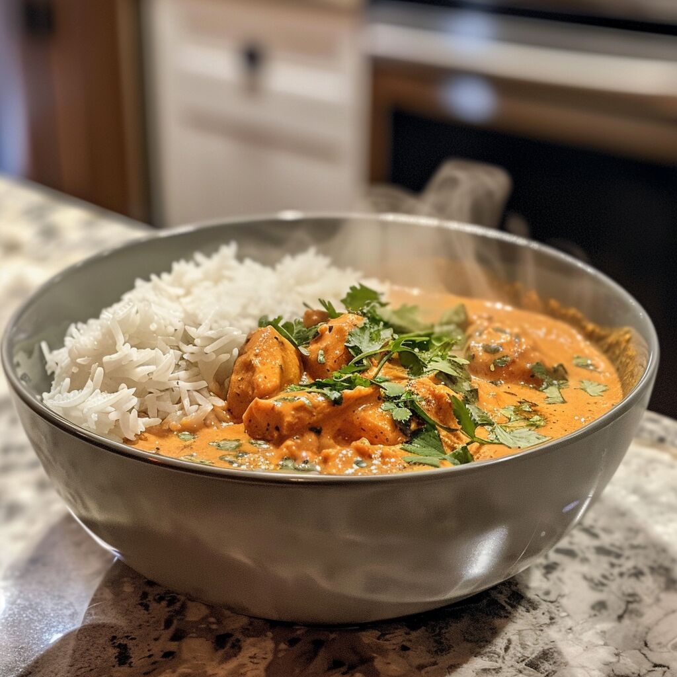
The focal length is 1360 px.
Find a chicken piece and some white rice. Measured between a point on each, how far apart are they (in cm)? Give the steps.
Chicken piece: at (322, 418), depth ≈ 38.4 cm
White rice: at (177, 338), depth ≈ 42.8 cm
Offset in the image plane ≈ 5.1 cm
Depth offset = 42.8 - 38.4 = 4.4 cm
Straight-line distance = √(offset in the image plane² + depth offset²) = √(5.1² + 4.4²) = 6.7 cm
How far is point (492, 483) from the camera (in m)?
0.33
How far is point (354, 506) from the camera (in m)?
0.33
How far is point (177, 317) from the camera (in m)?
0.43
